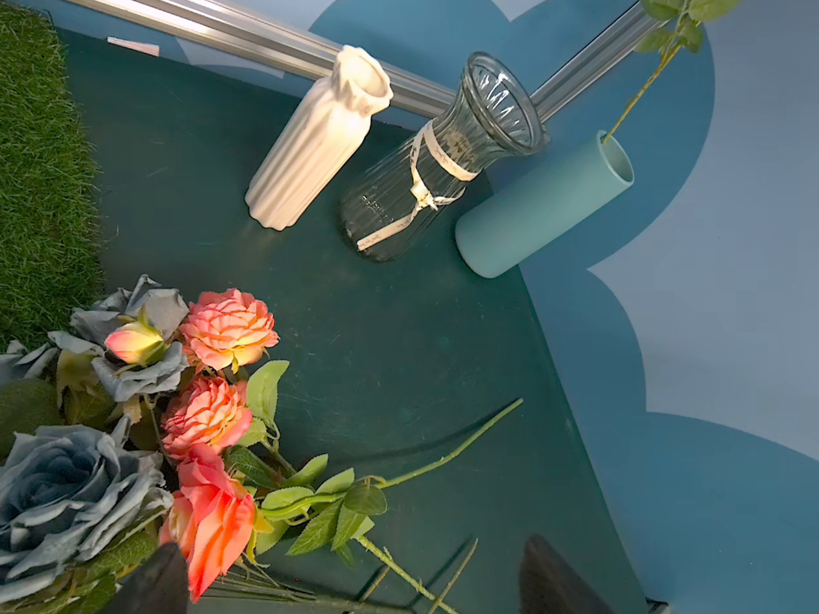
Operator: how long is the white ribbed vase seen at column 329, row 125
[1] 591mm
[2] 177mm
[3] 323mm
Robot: [2] 177mm
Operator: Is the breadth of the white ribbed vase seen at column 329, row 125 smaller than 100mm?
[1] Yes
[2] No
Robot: [1] Yes
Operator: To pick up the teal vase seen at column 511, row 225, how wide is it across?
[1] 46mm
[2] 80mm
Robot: [2] 80mm
